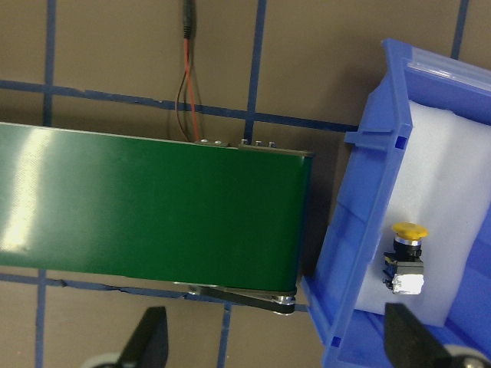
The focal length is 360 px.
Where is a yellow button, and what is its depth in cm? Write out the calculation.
Location: (410, 231)
Edges: (395, 231), (427, 231)
Size in pixels = 427 − 395 = 32 px
True size ≈ 3.6 cm
Depth = focal length × true size / size in pixels = 360 × 3.6 / 32 = 40.5 cm
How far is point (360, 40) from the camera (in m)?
0.422
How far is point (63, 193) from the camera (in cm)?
36.4
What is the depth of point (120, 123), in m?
0.425
